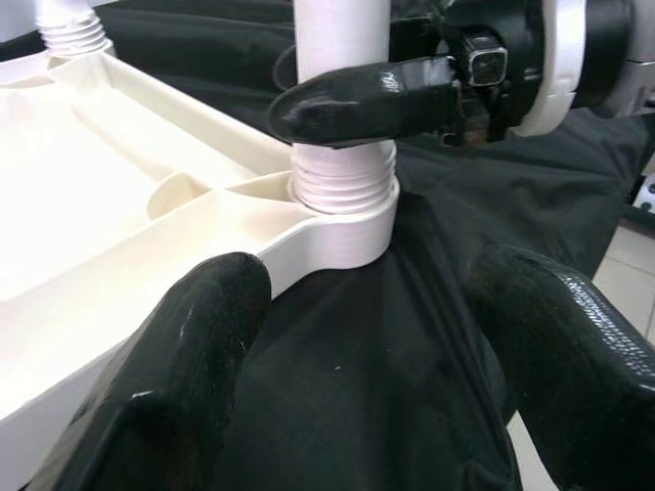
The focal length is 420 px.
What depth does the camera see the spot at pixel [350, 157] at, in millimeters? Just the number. 185
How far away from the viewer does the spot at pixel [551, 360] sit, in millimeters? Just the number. 70
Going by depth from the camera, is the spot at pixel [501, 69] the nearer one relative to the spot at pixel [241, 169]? Yes.
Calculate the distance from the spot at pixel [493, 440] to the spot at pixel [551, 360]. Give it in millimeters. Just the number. 104
